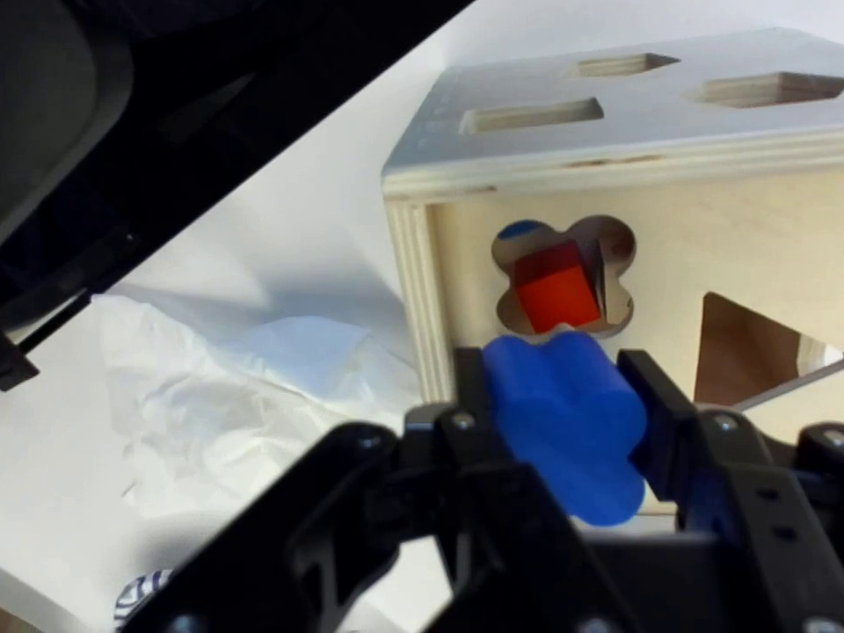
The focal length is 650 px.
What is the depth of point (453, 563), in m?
0.12
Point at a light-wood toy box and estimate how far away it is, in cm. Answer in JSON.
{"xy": [776, 152], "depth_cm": 14.8}
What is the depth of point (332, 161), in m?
0.31
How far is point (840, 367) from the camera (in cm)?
18.7
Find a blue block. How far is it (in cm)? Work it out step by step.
Location: (570, 411)
Edge pixels: (509, 337), (638, 507)
Span in the image = √((638 - 509)² + (507 - 337)²) = 213 px
Real span ≈ 5.1 cm
Depth = focal length × real span / span in the image = 650 × 5.1 / 213 = 15.6 cm
